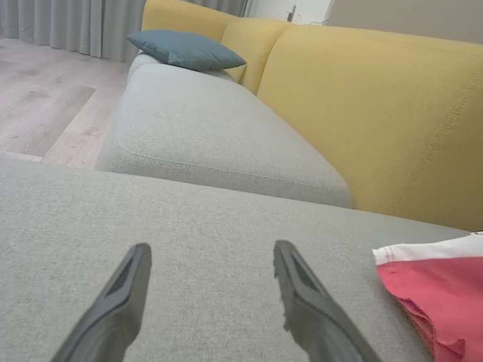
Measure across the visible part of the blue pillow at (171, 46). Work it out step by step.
Physical size ≈ 64.8 cm
Endpoints: (128, 36), (245, 63)
Size in the image = √((245 − 128)² + (63 − 36)²) = 120 px
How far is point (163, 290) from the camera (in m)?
0.24
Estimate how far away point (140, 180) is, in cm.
42.0
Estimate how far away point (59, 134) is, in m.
1.38
